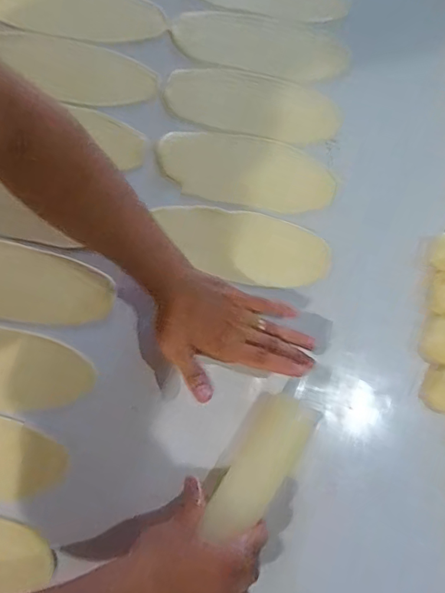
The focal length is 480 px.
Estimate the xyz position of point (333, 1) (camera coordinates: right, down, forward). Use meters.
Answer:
(0.150, -0.402, 0.655)

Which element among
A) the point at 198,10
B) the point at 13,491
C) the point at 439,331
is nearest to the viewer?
the point at 13,491

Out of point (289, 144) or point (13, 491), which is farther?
point (289, 144)

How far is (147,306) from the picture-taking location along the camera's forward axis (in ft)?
1.73

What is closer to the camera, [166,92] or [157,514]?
[157,514]

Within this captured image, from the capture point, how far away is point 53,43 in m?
0.58

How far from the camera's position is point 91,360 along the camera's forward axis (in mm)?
514

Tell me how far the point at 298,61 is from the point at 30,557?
664mm

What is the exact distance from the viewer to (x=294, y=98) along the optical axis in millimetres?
613

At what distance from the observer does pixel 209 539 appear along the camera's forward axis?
461mm

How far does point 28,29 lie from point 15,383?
17.53 inches

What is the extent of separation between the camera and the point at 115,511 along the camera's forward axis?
18.84 inches

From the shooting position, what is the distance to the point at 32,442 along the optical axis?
485 mm

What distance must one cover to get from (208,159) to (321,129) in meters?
0.15

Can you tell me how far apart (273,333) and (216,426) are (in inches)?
4.59

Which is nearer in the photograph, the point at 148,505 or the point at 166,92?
the point at 148,505

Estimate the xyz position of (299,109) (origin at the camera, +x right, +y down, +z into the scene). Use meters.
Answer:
(0.096, -0.238, 0.610)

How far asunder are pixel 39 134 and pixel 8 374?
259mm

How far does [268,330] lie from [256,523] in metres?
0.19

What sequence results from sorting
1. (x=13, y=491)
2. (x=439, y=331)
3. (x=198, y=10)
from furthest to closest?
(x=198, y=10) → (x=439, y=331) → (x=13, y=491)

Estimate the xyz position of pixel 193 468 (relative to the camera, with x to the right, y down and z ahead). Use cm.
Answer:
(-3.1, 18.0, 49.9)

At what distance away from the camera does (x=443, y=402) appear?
1.808 ft

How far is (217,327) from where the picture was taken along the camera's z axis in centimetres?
49.0
